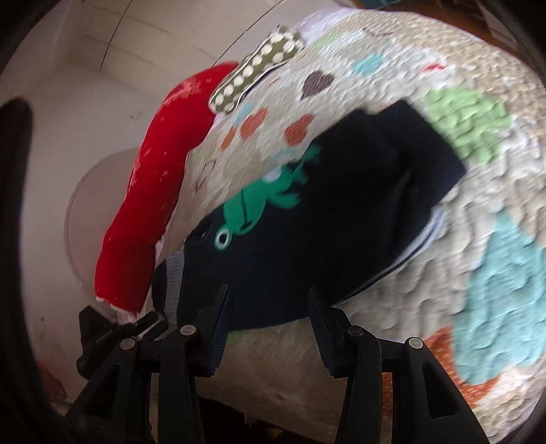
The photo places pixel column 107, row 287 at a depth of 0.518 metres.
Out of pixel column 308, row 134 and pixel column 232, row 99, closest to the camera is pixel column 308, row 134.
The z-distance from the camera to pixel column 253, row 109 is 0.435 metres.
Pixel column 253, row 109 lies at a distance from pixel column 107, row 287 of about 0.684 metres.
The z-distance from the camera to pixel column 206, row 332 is 0.080 metres.
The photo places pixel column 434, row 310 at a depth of 0.085 metres.
